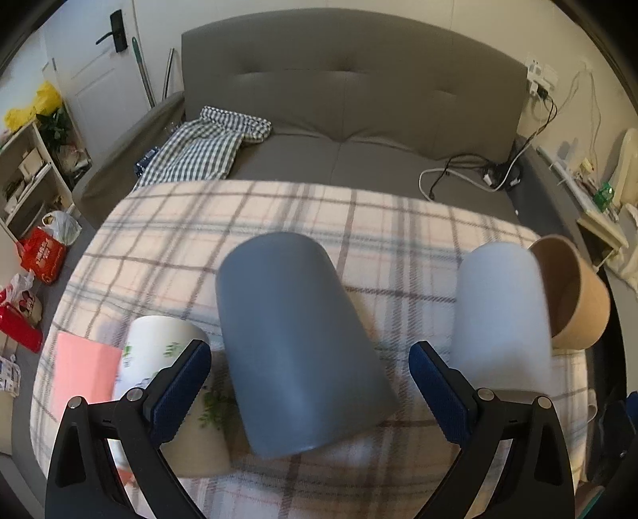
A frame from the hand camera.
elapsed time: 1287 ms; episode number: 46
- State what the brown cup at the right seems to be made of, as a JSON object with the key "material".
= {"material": "paper"}
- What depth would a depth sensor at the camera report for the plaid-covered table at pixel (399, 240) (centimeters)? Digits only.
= 20.2
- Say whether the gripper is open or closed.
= Open
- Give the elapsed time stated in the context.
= 1287 ms
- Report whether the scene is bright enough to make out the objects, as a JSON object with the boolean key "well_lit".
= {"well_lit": true}
